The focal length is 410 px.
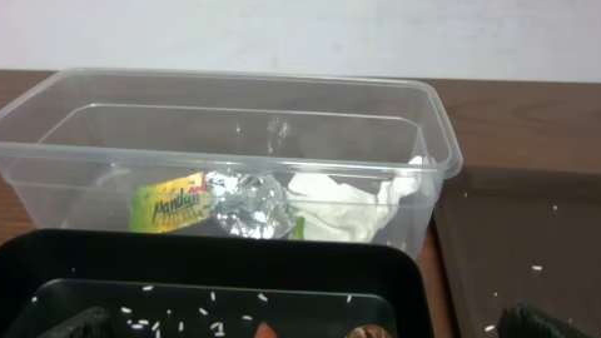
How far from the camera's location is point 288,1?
548 mm

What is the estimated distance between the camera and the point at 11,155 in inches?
10.17

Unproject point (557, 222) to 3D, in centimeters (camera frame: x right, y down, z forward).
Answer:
(21.9, 4.5, 33.7)

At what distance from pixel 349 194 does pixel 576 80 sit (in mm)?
520

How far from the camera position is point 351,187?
24.9 cm

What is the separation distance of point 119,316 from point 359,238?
16.8 centimetres

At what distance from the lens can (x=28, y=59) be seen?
2.005 ft

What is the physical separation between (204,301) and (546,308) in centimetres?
23.2

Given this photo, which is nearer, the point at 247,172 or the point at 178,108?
the point at 247,172

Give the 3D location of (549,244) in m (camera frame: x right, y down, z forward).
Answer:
(0.199, 0.060, 0.316)

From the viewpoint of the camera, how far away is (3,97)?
0.54 metres

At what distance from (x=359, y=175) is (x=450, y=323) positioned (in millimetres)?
116

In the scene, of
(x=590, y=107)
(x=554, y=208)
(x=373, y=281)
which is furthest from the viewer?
(x=590, y=107)

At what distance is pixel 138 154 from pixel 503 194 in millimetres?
312

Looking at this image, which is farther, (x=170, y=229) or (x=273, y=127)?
(x=273, y=127)

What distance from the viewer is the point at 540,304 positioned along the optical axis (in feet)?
0.89

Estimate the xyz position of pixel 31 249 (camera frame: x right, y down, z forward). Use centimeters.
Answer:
(-18.1, 5.4, 27.4)

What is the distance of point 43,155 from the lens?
253 mm

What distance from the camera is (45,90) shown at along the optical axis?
1.079 feet

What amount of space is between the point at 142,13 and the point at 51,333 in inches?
22.62

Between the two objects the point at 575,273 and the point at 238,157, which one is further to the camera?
the point at 575,273

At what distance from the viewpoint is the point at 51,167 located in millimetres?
262

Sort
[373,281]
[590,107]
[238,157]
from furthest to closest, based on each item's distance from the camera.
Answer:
[590,107], [373,281], [238,157]
